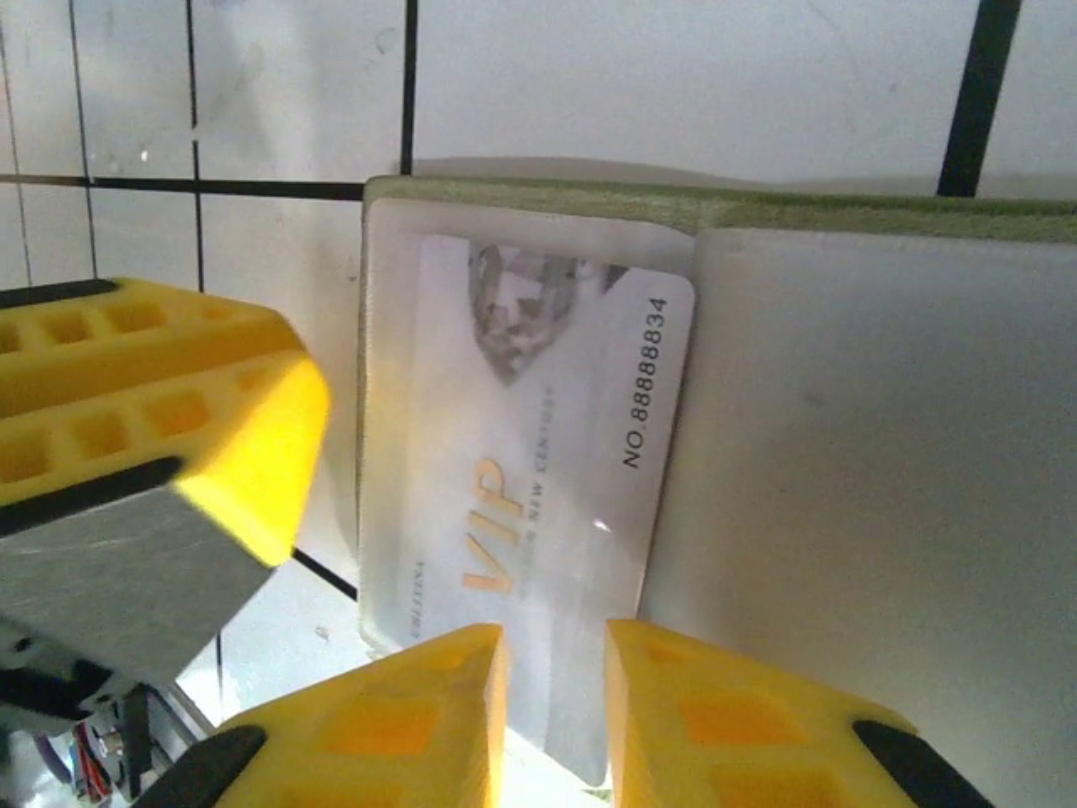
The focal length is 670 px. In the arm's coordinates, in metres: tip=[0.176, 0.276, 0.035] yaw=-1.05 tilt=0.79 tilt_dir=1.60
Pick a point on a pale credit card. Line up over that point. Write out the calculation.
Pale credit card: pixel (547, 362)
Where the gripper would land: (619, 618)
Error right in the picture ≈ -0.012 m
Error up in the picture ≈ 0.041 m
Picture right, in the arm's axes = (cos(yaw), sin(yaw)) = (cos(-1.05), sin(-1.05)) = (0.498, -0.867)
Picture up, in the arm's axes = (-sin(yaw), cos(yaw)) = (0.867, 0.498)
Move = error right × picture right + error up × picture up = -0.012 × (0.498, -0.867) + 0.041 × (0.867, 0.498) = (0.030, 0.031) m
Goal = tip + move = (0.176, 0.276) + (0.030, 0.031) = (0.206, 0.307) m
Distance to move = √(0.030² + 0.031²) = 0.043 m
Lined up before the move (within 0.02 m)? 0.043 ≥ 0.02, so no
